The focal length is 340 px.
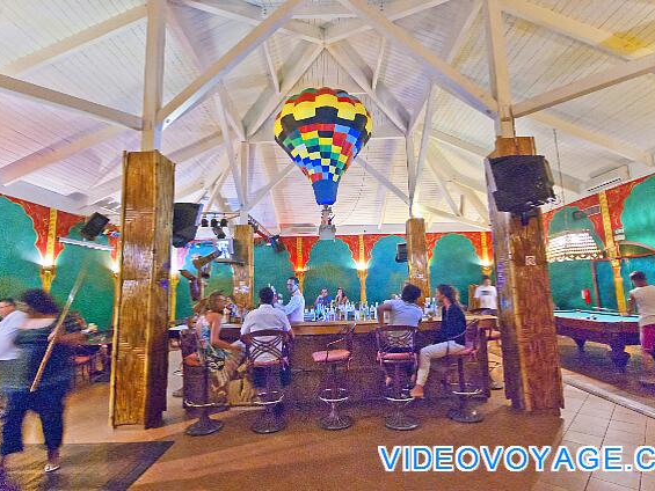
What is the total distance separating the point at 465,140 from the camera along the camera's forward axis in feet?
28.5

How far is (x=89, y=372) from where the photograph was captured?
18.7 ft

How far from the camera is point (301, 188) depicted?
36.9 ft

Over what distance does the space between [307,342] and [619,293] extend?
7992 millimetres

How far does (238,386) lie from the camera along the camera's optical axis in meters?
4.06

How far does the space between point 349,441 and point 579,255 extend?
5179mm

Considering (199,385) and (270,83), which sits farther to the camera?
(270,83)

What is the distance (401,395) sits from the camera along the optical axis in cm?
348

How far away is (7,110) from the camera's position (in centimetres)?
548

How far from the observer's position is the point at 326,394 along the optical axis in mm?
4024

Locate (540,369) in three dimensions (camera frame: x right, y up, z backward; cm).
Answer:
(221, -129, -354)

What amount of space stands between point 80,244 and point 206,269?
4.05 metres

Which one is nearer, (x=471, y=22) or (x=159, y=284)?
(x=159, y=284)

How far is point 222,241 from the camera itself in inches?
330

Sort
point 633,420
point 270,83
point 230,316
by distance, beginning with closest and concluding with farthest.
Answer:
point 633,420, point 230,316, point 270,83

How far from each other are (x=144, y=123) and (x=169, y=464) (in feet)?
11.4

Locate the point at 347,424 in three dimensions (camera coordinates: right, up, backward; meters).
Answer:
(0.20, -1.76, -3.37)

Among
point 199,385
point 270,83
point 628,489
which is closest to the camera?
point 628,489

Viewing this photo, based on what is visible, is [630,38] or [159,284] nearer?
[159,284]

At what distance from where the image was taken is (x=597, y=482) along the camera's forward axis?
226cm

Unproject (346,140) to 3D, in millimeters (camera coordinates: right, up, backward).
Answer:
(280, 1562, -5111)

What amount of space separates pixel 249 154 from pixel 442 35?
5734 millimetres

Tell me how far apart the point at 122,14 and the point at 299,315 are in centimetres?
484
